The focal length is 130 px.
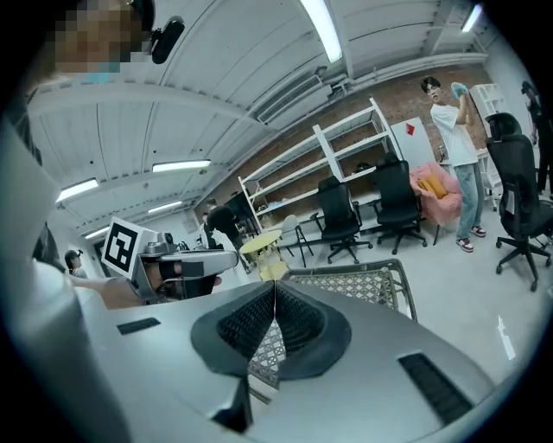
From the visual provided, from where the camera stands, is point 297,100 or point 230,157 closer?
point 297,100

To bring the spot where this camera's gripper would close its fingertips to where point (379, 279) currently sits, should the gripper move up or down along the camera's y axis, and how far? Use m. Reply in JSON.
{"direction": "down", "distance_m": 0.176}

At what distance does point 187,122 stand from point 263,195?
2.19 m

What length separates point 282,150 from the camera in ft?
8.63

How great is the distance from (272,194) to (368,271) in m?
2.81

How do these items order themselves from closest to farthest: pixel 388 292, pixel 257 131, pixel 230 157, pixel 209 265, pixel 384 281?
pixel 209 265, pixel 388 292, pixel 384 281, pixel 257 131, pixel 230 157

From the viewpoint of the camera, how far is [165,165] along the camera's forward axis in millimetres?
1666

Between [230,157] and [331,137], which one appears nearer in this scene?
[331,137]

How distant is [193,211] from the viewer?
17.100ft

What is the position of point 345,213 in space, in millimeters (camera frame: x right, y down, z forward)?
(934, -89, 1707)

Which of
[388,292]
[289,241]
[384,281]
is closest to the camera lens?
[388,292]

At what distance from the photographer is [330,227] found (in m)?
1.72

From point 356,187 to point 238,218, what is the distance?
2910mm

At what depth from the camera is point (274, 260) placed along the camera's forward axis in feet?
8.06

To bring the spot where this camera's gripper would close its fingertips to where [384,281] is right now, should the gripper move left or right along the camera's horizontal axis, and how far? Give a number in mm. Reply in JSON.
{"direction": "right", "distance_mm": 400}

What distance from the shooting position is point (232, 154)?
3138 millimetres

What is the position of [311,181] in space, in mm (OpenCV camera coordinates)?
(667, -769, 2521)

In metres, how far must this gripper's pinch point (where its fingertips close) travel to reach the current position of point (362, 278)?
0.53

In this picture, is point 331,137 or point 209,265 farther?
point 331,137

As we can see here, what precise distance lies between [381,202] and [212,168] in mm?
3799

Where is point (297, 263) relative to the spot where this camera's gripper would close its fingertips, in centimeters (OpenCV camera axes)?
(30.6, 62.0, 183.3)

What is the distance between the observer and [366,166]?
1641 mm

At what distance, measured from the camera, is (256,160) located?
3050 millimetres

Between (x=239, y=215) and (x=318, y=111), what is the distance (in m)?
2.98

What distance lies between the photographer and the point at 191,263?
0.437 feet

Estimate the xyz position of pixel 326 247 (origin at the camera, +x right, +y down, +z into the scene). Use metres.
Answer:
(0.787, 0.449, 2.051)

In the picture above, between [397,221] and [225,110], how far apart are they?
251.7 cm
